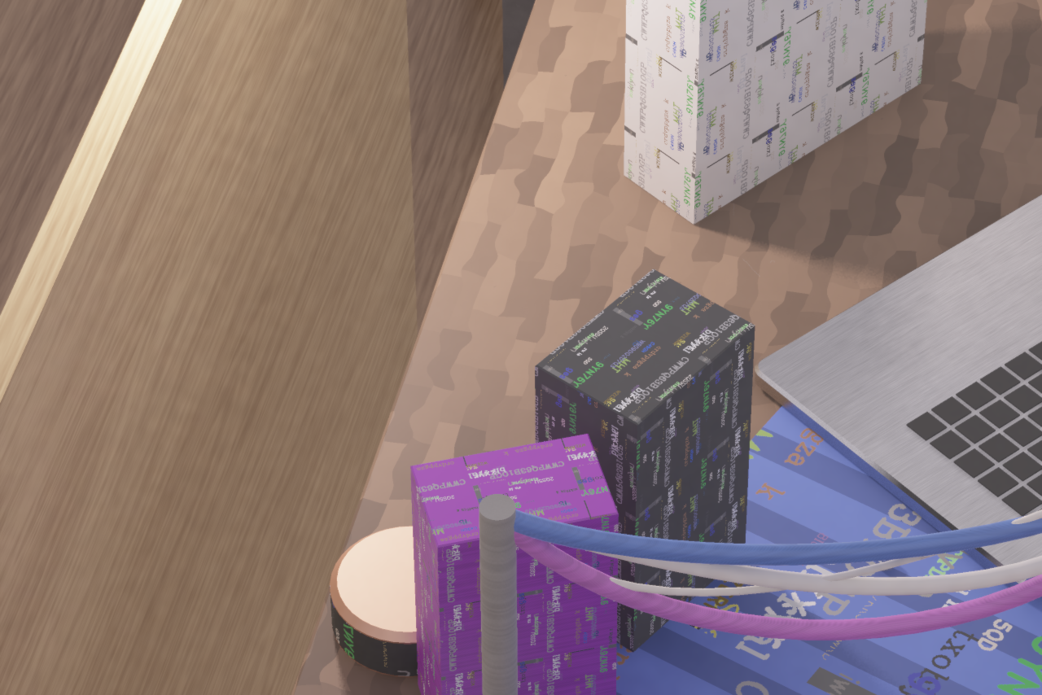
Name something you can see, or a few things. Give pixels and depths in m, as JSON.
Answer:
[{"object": "box", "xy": [658, 422], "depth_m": 2.086}]

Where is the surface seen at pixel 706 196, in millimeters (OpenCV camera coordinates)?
(109, -89, 2430)

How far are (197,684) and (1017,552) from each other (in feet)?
2.048

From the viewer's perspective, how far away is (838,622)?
6.595ft

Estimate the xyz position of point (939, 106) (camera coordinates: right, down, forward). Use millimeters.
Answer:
(256, -147, 2515)

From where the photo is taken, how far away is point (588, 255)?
95.19 inches

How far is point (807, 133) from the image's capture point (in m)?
2.470

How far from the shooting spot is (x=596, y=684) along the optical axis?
6.936ft

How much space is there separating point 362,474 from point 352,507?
0.030m

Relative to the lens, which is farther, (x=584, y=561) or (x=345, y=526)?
(x=345, y=526)

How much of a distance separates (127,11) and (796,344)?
1.764 m

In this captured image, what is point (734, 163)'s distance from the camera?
243.3 cm

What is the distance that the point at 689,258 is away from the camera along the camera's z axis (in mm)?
2416

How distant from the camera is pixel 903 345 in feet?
7.676

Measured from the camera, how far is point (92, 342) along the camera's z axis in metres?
2.250

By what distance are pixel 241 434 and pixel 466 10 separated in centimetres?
141.1

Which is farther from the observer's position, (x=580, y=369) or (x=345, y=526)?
(x=345, y=526)

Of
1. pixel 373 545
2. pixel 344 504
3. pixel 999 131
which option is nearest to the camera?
pixel 373 545
